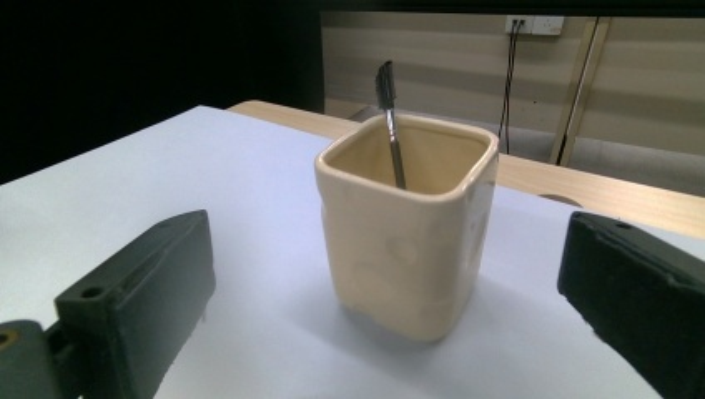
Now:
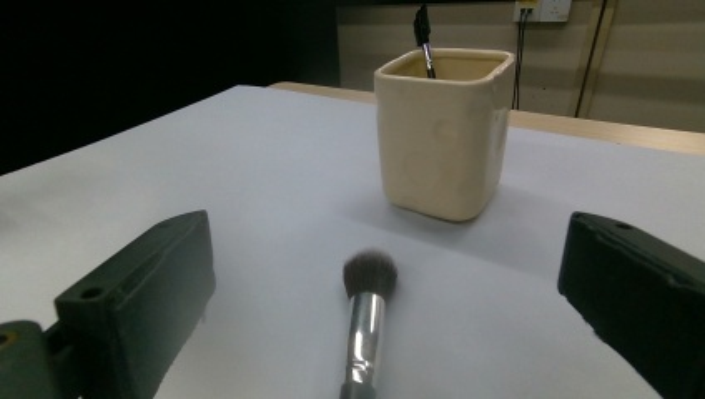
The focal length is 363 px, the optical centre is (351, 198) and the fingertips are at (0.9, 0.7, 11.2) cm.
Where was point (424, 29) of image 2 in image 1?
[390, 93]
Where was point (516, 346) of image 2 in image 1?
out of view
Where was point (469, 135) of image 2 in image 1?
[434, 257]
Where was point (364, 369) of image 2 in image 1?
out of view
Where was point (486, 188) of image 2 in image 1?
[457, 304]
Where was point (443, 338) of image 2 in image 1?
out of view
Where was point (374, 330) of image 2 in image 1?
out of view
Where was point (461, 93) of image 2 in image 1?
[423, 210]
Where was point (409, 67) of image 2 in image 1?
[369, 138]
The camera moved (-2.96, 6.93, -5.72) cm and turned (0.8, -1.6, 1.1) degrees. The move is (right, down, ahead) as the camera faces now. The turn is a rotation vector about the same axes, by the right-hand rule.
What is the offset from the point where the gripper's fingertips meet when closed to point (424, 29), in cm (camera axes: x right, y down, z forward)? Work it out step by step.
In image 1: (390, 93)
Lens distortion: small
Without the rotation = (390, 93) rotated by (-0.8, 1.6, -1.1) degrees = (398, 97)
Parallax in y = 97 − 29 = 68 px
Pixels from centre = 97 − 198 = -101 px
Depth = (focal length × move down − pixels from centre × move ahead) / parallax = (363 × 6.93 − (-101) × (-5.72)) / 68 = (2515.59 − 577.72) / 68 = 1937.87 / 68 = 28.5 cm
Right of the camera = (x − centre x) × depth / focal length = (424 − 351) × 28.5 / 363 = 5.7 cm
Down from the camera = (y − centre y) × depth / focal length = (29 − 198) × 28.5 / 363 = -13.3 cm
Offset = (right, down, depth) − fingertips = (5.7, -13.3, 28.5) − (0.9, 0.7, 11.2) = (4.8, -14.0, 17.3) cm
If I closed now, would that point be between the fingertips? no
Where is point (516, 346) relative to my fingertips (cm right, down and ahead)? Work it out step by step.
In image 1: out of view, so can't triangulate
Estimated depth ≈ 18.7 cm
Right of the camera = (x − centre x) × depth / focal length = (516 − 351) × 18.7 / 363 = 8.5 cm
Down from the camera = (y − centre y) × depth / focal length = (346 − 198) × 18.7 / 363 = 7.6 cm
Offset = (right, down, depth) − fingertips = (8.5, 7.6, 18.7) − (0.9, 0.7, 11.2) = (7.6, 6.9, 7.5) cm
If I closed now, would that point be between the fingertips? no
